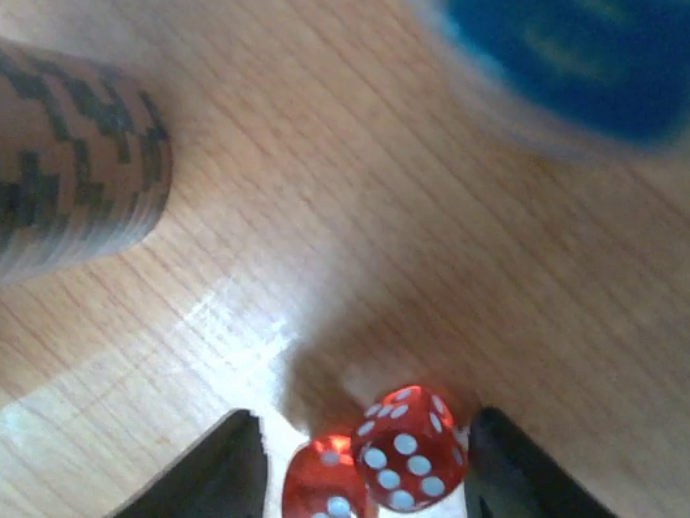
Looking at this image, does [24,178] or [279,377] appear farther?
[279,377]

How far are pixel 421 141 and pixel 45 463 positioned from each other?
0.117m

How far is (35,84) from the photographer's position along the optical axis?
73 mm

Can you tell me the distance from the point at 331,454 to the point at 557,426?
42 mm

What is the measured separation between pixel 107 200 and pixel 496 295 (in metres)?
0.068

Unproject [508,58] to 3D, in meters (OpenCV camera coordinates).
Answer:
(0.026, -0.032, 0.081)

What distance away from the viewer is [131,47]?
99 millimetres

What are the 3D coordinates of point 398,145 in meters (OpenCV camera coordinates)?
(0.010, -0.020, 0.090)

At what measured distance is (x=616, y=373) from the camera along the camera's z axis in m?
0.088

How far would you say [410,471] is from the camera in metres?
0.084

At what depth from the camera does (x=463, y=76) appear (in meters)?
0.085

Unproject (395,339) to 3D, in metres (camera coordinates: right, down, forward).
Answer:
(0.010, 0.015, 0.097)

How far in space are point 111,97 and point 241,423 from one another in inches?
2.38

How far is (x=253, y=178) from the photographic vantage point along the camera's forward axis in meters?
0.098

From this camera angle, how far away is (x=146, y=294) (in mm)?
109

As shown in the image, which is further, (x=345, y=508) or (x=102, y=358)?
(x=102, y=358)

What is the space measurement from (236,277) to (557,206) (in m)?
0.061

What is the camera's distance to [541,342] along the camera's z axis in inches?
3.55

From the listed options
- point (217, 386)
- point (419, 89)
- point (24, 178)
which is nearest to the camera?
point (24, 178)

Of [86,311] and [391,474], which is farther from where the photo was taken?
[86,311]

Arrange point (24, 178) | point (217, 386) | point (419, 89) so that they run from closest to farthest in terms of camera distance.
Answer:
point (24, 178) < point (419, 89) < point (217, 386)

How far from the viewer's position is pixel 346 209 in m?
0.094

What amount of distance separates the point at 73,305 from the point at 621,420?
4.47 inches
